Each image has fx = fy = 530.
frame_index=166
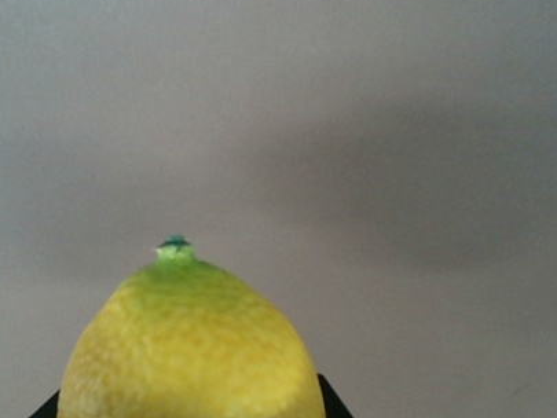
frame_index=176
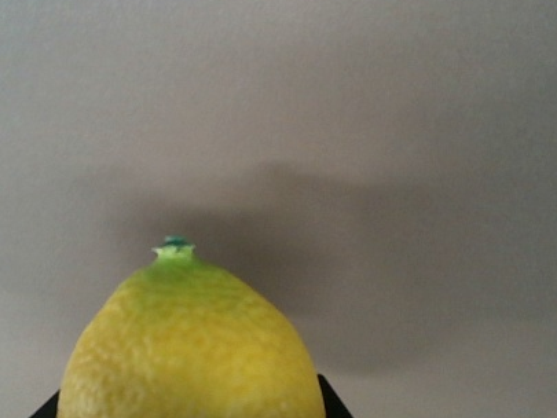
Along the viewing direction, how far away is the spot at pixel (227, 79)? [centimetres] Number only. 14.3
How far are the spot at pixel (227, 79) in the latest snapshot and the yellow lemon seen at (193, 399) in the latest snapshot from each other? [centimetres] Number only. 8.3
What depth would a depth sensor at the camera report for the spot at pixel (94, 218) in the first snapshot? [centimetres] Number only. 27.3
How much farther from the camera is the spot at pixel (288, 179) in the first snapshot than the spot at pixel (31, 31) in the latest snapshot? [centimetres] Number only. 12.0
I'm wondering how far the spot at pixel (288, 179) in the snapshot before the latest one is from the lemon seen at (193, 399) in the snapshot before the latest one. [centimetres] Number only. 16.8
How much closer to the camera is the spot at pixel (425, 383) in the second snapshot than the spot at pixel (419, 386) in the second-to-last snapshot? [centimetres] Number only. 11.7
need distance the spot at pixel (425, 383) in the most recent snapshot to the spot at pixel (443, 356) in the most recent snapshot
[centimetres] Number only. 1.6
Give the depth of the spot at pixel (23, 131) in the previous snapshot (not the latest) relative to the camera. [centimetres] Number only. 25.1
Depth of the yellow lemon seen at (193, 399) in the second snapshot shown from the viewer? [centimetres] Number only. 10.0
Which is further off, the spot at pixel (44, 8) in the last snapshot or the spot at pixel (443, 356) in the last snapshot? spot at pixel (443, 356) in the last snapshot
